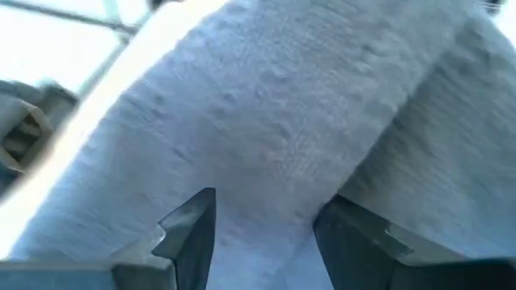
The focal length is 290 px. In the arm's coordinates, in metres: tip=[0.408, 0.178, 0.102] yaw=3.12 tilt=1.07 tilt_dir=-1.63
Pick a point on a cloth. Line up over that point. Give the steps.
Cloth: pixel (323, 95)
Spot straight below the gripper: (265, 204)
Gap right in the image ≈ 0.017 m
Gap up in the image ≈ 0.021 m
Image right, in the arm's axes = (cos(yaw), sin(yaw)) = (cos(3.12), sin(3.12)) = (-1.000, 0.022)
Image up, in the arm's axes = (-sin(yaw), cos(yaw)) = (-0.022, -1.000)
Move = gap right × image right + gap up × image up = 0.017 × (-1.000, 0.022) + 0.021 × (-0.022, -1.000) = (-0.017, -0.021) m
Target = tip + move = (0.408, 0.178) + (-0.017, -0.021) = (0.391, 0.157) m
Length of the move = √((-0.017)² + (-0.021)²) = 0.027 m
Already lined up (within 0.02 m)? 0.027 ≥ 0.02, so no
